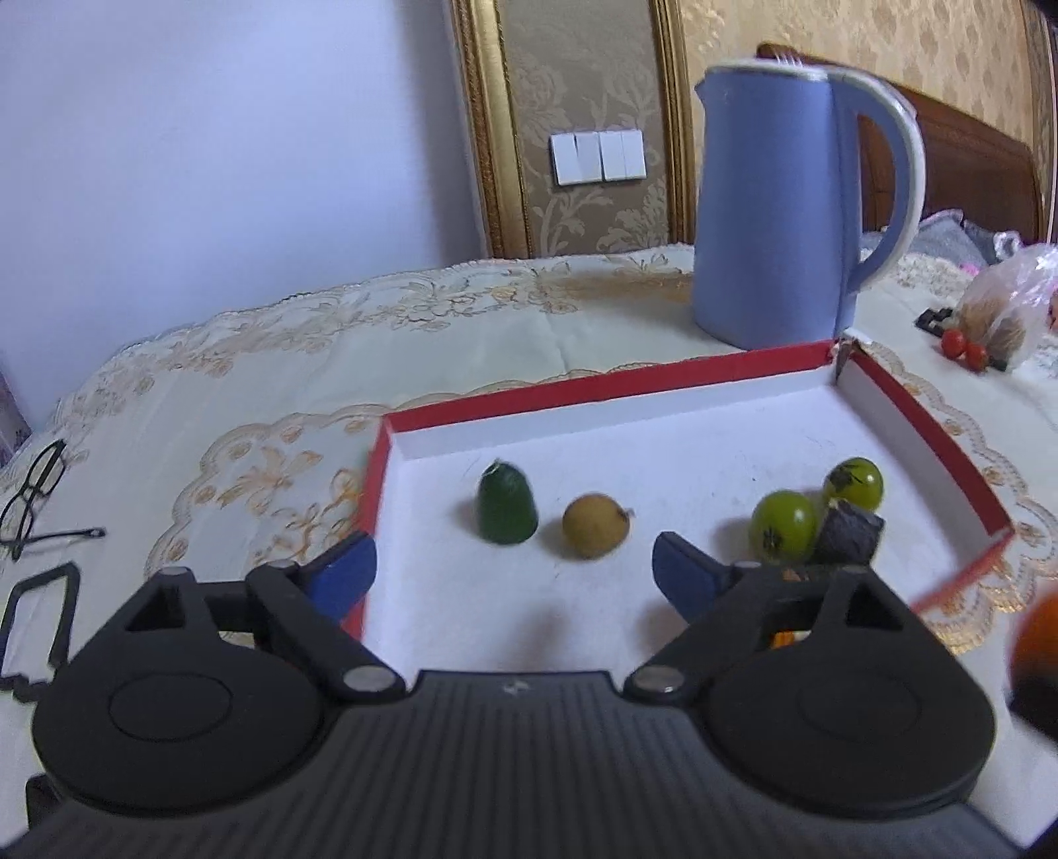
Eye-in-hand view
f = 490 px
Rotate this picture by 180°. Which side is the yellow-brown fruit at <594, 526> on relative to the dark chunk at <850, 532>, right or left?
Right.
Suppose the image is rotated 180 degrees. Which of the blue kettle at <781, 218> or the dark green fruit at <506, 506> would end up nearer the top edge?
The dark green fruit.
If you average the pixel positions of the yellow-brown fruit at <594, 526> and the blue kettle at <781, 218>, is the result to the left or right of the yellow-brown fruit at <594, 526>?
Right.
